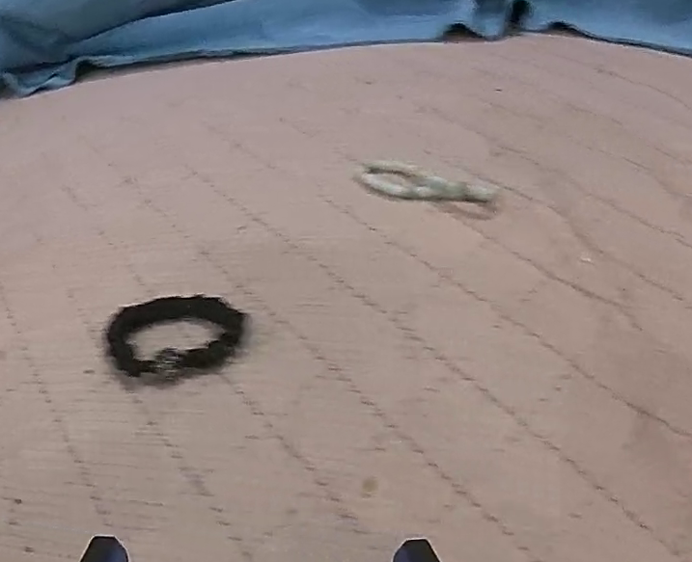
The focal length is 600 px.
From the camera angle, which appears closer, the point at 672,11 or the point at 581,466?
the point at 581,466

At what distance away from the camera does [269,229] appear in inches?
11.52

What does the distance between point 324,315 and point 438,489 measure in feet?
0.30

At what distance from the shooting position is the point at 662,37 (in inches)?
16.65

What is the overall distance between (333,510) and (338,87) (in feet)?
1.01

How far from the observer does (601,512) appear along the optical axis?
0.16 metres

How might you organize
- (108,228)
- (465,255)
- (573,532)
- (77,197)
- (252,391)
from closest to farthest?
(573,532) < (252,391) < (465,255) < (108,228) < (77,197)

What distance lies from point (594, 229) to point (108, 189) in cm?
27.9

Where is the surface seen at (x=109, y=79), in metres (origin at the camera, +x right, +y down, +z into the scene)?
(-0.216, -0.202, 0.514)

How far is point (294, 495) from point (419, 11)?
1.425 feet

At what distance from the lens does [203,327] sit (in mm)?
248

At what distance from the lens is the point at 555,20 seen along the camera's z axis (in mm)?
446

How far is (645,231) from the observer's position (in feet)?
0.84

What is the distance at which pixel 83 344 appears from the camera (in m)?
0.25

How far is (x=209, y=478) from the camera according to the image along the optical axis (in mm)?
191

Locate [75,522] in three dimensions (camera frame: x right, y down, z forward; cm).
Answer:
(-9.5, 8.4, 18.0)

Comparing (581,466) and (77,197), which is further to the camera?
(77,197)

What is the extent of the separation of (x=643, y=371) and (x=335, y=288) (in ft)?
0.43

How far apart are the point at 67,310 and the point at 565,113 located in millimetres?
307

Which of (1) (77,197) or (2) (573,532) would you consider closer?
(2) (573,532)

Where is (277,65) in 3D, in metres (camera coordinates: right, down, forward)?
(-0.049, -0.175, 0.451)

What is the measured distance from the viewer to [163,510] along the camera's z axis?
0.18 meters

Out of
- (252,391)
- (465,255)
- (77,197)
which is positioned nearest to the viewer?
(252,391)
